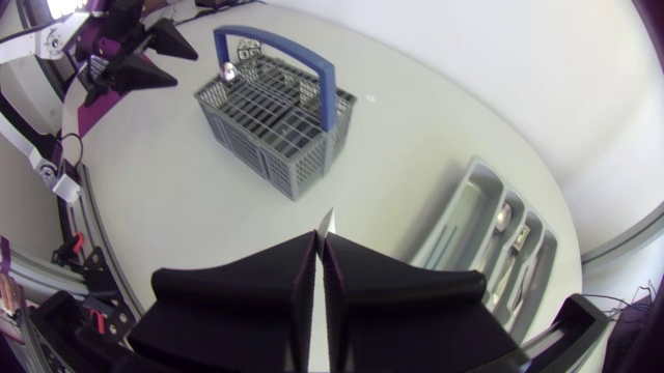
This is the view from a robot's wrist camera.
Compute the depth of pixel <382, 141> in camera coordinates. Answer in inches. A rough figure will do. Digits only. 17
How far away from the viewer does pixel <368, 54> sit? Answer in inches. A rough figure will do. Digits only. 24
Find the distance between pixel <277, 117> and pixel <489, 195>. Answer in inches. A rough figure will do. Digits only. 16
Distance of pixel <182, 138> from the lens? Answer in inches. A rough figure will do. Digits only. 17
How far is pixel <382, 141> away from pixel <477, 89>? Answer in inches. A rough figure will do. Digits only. 15
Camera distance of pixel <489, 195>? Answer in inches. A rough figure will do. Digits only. 15
